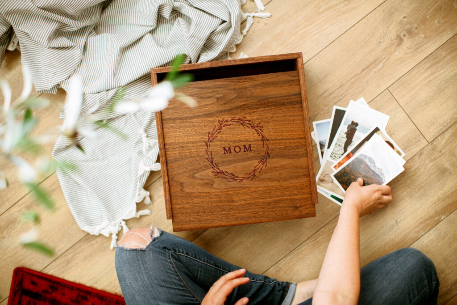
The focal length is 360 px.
<question>Tell which is farther away: the wooden box at [237, 145] or pixel [373, 68].</question>
<answer>pixel [373, 68]</answer>
<question>Tell which is farther away: pixel [361, 118] or pixel [283, 99].</question>
<answer>pixel [361, 118]</answer>
<question>At what distance from the camera does the photo of rocky cliff at [361, 171] appear?</question>
<answer>89.3 cm</answer>
<question>How far off is the photo of rocky cliff at [361, 171] from the wooden box at [237, 145]?</question>
<answer>33.6 cm</answer>
<question>How far away from the viewer does pixel [437, 68] sit?</question>
<answer>91.4 cm</answer>
<question>need distance pixel [373, 68] to pixel [437, 68]</question>
<answer>16.2 cm</answer>
<question>distance pixel [361, 118] and pixel [283, 99]</question>
<answer>25.5 cm</answer>
